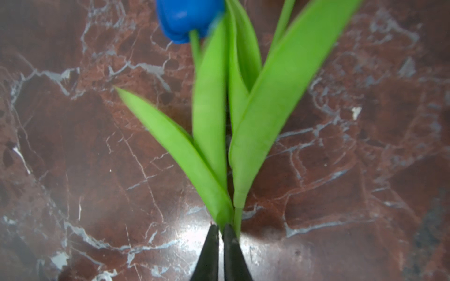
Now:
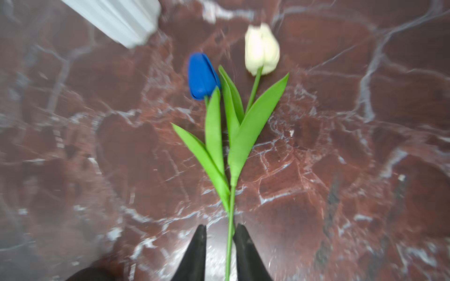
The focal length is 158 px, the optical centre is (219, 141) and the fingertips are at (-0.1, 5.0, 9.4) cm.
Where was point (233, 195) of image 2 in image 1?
[237, 222]
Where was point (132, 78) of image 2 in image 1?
[61, 10]
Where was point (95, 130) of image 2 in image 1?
[13, 103]
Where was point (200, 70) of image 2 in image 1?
out of view
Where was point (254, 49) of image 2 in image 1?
out of view
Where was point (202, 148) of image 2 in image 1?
[185, 138]
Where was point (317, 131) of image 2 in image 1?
[411, 110]
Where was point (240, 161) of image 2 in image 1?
[252, 163]
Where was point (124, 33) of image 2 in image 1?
out of view
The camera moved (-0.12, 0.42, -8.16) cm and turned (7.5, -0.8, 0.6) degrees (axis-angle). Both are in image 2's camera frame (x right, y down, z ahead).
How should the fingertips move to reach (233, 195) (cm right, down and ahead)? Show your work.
Match in image 1: (237, 222)
Lens distortion: small
With the camera's turn undone = (237, 222) rotated by (-7.5, 0.8, -0.6) degrees = (242, 250)
Shift in y = 250 − 195 = 55 px
Pixels from centre = 250 − 141 = 109 px
Depth = (focal length × move down − pixels from centre × move ahead) ÷ shift = (158 × 0.42 − 109 × (-8.16)) ÷ 55 = (66.36 − (-889.44)) ÷ 55 = 955.8 ÷ 55 = 17.4 cm
Right of the camera ≈ 1.5 cm
Down from the camera ≈ 5.6 cm
Offset = (right, down, depth) − fingertips = (1.5, 5.6, 17.4) − (-0.1, 5.0, 9.4) = (1.6, 0.6, 8.0) cm
Between the fingers? no
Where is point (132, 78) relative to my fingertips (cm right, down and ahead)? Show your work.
Match in image 1: (61, 10)
Lens distortion: small
With the camera's turn undone = (61, 10) rotated by (-7.5, 0.8, -0.6) degrees = (78, 44)
Shift in x = 78 − 132 = -54 px
Pixels from centre = 78 − 219 = -141 px
Depth = (focal length × move right − pixels from centre × move ahead) ÷ shift = (158 × (-0.12) − (-141) × (-8.16)) ÷ (-54) = (-18.96 − 1150.56) ÷ (-54) = -1169.52 ÷ (-54) = 21.7 cm
Right of the camera ≈ -12.0 cm
Down from the camera ≈ -8.1 cm
Offset = (right, down, depth) − fingertips = (-12.0, -8.1, 21.7) − (-0.1, 5.0, 9.4) = (-11.9, -13.1, 12.3) cm
Between the fingers? no
